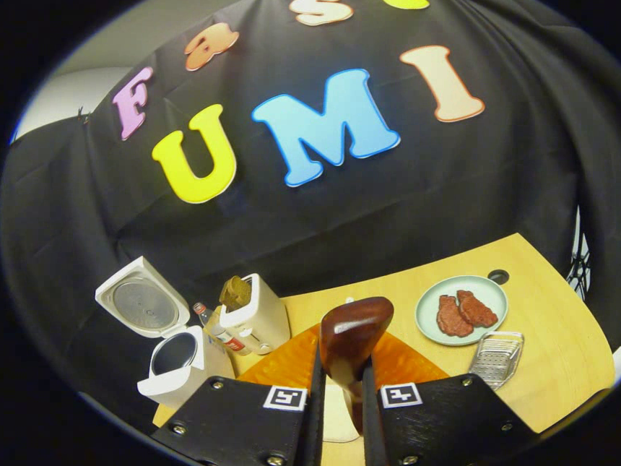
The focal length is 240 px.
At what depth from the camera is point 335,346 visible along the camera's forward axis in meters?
0.084

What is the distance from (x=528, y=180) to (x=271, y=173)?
0.822 m

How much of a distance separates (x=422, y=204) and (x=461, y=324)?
404mm

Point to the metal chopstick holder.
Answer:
(495, 357)

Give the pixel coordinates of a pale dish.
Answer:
(339,417)

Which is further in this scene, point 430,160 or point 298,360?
point 430,160

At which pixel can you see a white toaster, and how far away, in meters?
[255,317], 0.497 meters

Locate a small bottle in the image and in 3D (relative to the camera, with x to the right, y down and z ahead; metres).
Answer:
(213, 324), at (-0.256, 0.262, 0.516)

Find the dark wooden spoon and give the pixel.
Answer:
(352, 328)

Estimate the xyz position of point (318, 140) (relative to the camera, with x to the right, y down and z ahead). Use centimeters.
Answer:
(1.5, -28.9, 59.6)

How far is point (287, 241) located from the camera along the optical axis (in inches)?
29.19

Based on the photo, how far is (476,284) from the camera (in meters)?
0.422

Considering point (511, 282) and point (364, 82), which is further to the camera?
point (364, 82)

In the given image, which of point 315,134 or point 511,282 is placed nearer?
point 511,282

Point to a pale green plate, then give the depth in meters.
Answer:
(479, 291), 0.404 meters

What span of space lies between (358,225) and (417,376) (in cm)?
62.4

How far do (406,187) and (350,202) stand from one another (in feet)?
0.556

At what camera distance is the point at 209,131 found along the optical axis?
60.9cm

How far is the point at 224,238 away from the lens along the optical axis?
0.761 meters

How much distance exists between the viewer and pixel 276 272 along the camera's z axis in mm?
799

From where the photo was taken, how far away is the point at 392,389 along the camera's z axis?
0.065 m

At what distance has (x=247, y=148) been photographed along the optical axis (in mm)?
628

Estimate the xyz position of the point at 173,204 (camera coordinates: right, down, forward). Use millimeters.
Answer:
(-490, -110, 714)
